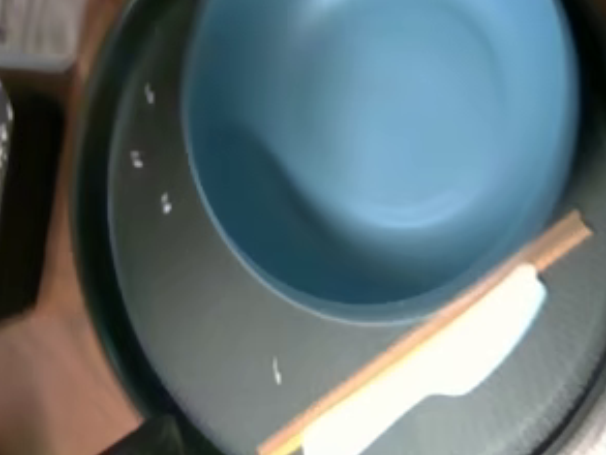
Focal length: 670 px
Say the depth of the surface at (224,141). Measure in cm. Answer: 37.3 cm
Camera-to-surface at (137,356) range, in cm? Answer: 46.2 cm
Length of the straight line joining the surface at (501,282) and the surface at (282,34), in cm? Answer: 17.7 cm
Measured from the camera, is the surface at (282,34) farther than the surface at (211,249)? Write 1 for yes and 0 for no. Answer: 0
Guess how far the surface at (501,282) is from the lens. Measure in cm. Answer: 32.0 cm
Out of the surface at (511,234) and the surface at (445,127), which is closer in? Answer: the surface at (511,234)
